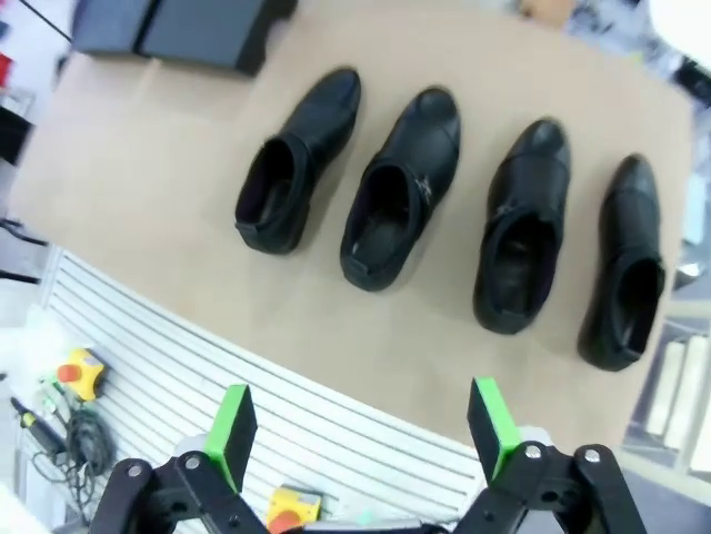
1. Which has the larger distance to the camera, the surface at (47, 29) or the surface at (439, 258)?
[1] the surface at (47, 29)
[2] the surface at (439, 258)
1
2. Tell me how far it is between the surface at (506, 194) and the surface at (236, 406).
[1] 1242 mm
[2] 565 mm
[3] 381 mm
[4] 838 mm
3
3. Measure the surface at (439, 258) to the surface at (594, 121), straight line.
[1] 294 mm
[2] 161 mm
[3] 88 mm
1
